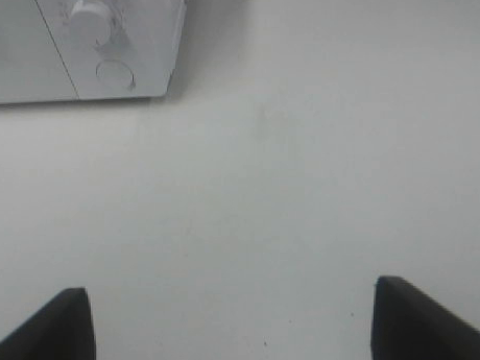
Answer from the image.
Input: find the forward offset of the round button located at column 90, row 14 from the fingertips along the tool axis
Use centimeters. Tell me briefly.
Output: 36.5 cm more.
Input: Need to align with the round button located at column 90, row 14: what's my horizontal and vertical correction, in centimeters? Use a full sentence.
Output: Move 10.3 cm to the left and 4.8 cm up to align with the round button located at column 90, row 14.
